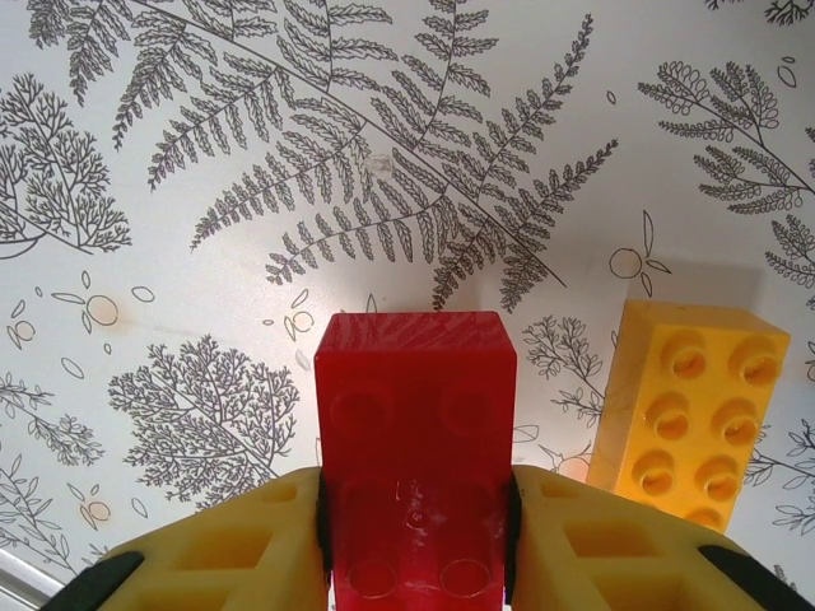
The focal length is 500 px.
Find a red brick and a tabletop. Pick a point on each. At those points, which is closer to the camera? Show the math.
Red brick: at (414, 395), depth ≈ 8.3 cm
Tabletop: at (191, 191), depth ≈ 12.8 cm
Comparison: 8.3 < 12.8
Closer to the camera: red brick
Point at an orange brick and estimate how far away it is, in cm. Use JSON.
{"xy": [688, 407], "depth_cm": 11.8}
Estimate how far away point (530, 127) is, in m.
0.120
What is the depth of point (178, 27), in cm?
11.6
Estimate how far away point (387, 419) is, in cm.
8.3
